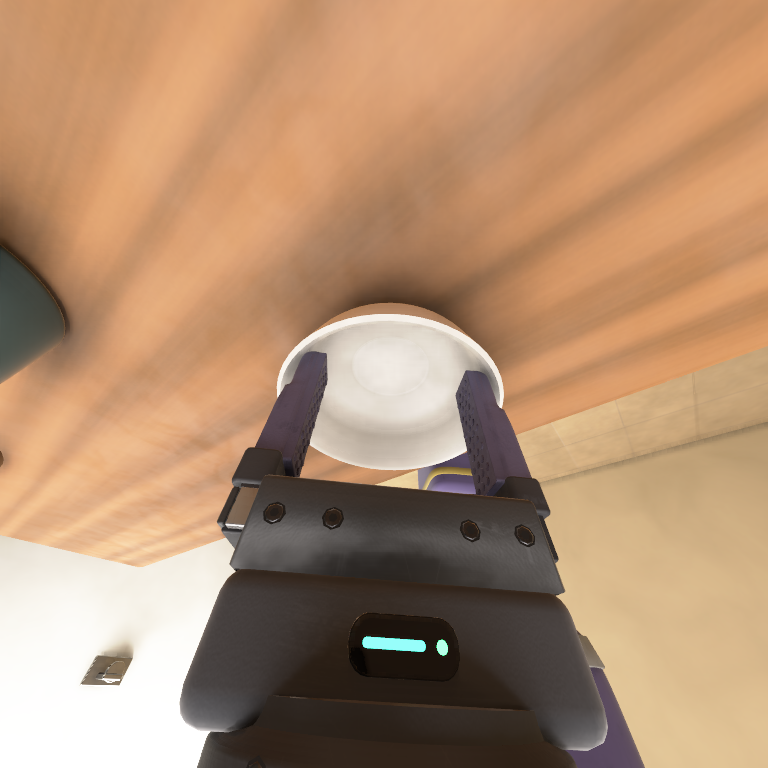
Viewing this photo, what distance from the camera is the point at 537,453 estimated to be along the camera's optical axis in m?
1.678

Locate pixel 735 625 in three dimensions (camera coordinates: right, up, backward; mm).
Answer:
(1440, -989, -1125)

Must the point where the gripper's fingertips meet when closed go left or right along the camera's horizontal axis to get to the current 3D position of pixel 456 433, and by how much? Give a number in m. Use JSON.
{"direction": "right", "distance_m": 0.038}

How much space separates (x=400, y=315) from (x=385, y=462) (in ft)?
0.345

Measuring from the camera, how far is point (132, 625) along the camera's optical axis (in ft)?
4.764

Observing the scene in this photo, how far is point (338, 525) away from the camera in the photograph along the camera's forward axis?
6.1 cm

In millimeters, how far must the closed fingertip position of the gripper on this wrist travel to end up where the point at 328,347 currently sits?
41

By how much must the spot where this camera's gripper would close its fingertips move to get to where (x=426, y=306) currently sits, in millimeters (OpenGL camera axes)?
(17, 36, -14)

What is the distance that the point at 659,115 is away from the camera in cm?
9.3

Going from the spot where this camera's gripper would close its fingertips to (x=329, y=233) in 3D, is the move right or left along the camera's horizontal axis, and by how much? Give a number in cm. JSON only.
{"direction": "left", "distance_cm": 2.9}

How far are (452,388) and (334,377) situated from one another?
0.231 feet

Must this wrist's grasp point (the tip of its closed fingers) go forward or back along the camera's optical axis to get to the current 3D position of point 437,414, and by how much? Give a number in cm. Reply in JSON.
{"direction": "forward", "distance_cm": 4.4}

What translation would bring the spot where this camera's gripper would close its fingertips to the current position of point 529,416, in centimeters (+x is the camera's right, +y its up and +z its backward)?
(10.0, -2.8, -6.8)

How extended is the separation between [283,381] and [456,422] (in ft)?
0.328

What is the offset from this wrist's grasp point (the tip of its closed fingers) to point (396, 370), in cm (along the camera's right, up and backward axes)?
(0.2, 0.4, -3.5)

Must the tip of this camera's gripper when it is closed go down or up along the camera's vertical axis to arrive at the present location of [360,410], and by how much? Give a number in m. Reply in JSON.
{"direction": "down", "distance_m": 0.022}

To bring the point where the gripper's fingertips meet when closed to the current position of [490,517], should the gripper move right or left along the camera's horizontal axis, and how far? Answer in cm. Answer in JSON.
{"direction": "right", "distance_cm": 2.1}

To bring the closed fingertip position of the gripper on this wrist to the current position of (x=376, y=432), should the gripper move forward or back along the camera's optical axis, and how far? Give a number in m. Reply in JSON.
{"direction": "forward", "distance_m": 0.053}

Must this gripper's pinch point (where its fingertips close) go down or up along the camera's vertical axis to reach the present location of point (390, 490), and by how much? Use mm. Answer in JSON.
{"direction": "down", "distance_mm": 31}

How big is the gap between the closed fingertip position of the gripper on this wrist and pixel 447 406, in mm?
55
